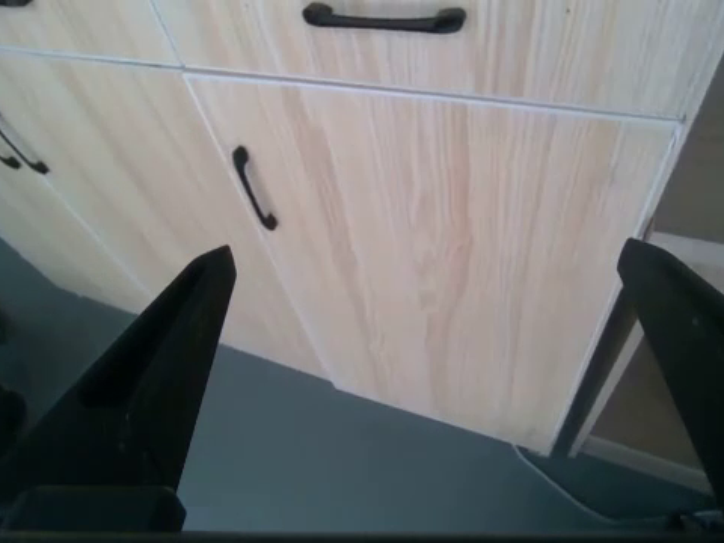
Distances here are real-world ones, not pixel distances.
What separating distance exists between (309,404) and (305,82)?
2.695 ft

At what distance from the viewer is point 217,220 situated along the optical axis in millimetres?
685

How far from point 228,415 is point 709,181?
1.003 metres

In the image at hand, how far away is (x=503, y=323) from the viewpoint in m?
0.612

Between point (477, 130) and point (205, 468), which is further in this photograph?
point (205, 468)

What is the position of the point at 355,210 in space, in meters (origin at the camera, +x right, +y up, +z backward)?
(-0.007, 0.067, -0.546)

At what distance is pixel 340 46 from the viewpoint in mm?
398

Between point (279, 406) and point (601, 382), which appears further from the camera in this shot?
point (279, 406)

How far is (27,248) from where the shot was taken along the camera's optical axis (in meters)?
1.113

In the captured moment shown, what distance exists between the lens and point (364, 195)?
20.51 inches

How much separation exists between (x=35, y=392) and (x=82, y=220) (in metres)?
0.566

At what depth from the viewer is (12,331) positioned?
1315mm

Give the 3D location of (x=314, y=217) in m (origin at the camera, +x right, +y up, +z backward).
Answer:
(-0.056, 0.062, -0.583)

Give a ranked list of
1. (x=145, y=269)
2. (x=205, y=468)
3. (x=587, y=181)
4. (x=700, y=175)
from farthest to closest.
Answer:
1. (x=205, y=468)
2. (x=145, y=269)
3. (x=700, y=175)
4. (x=587, y=181)

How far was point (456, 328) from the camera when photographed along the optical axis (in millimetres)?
659

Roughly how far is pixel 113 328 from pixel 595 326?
1.162m

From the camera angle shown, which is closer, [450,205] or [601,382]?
[450,205]

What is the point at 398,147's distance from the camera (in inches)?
17.87

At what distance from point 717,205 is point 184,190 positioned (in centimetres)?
59.7

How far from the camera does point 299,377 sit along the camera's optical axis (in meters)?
1.157

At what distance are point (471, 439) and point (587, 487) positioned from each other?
0.771 ft

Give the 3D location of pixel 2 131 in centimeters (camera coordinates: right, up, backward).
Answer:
(-52.0, 20.2, -72.9)

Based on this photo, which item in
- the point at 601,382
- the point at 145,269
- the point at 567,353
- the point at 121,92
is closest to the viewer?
the point at 121,92
